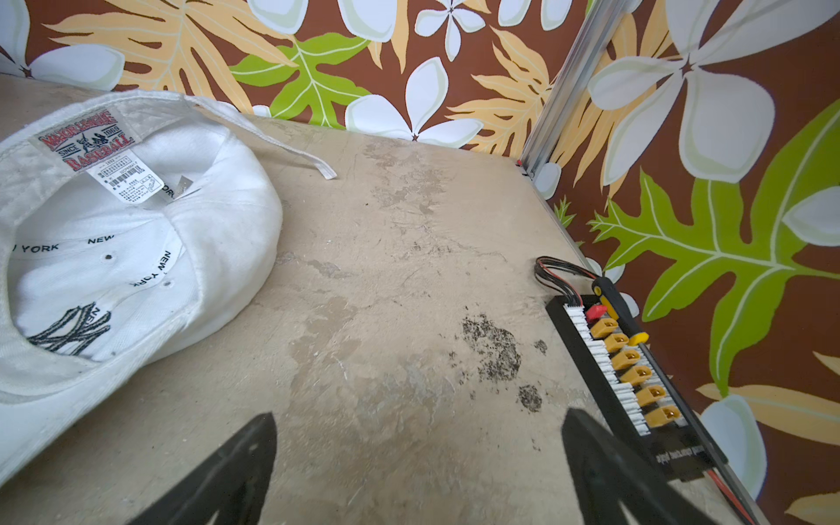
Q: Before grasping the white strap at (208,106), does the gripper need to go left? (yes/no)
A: Yes
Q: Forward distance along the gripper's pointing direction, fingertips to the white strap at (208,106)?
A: 19.7 cm along the approach axis.
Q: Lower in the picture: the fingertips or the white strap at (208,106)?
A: In the picture, the fingertips appear lower than the white strap at (208,106).
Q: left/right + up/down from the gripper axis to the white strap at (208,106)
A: Go 17.0 cm to the left and 8.7 cm up.
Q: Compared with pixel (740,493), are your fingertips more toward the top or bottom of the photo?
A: The fingertips are closer to the top edge than pixel (740,493).
